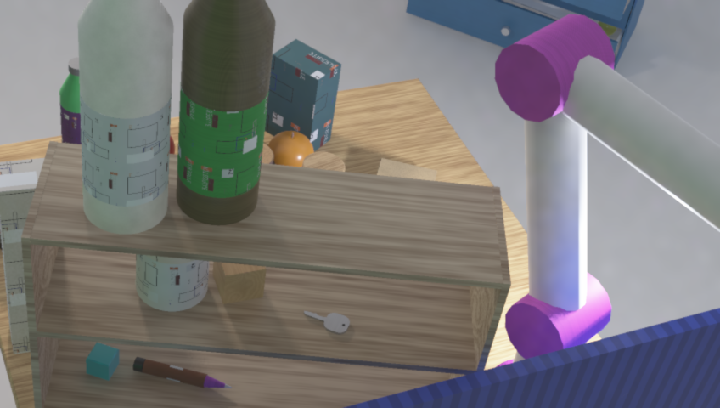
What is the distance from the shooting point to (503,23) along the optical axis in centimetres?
358.6

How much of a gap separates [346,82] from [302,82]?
4.735 feet

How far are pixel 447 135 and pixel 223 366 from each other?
2.581 feet

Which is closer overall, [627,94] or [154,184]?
[154,184]

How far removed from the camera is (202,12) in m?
1.14

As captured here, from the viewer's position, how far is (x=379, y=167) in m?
2.02

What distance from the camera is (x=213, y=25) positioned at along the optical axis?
44.55 inches

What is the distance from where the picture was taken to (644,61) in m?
3.69

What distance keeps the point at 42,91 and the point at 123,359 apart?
1857 millimetres

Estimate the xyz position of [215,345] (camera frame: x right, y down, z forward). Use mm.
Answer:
(-161, 158, 1361)

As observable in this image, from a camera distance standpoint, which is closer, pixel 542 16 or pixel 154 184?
pixel 154 184

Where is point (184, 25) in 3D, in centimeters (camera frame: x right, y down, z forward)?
(-16.6, -16.8, 115.4)

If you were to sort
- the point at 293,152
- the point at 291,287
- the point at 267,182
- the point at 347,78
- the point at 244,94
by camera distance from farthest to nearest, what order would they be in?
the point at 347,78 → the point at 293,152 → the point at 291,287 → the point at 267,182 → the point at 244,94

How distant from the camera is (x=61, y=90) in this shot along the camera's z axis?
1.90m

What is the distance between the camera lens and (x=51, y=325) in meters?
1.35

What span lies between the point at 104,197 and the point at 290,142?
769 millimetres

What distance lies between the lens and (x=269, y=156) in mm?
1906
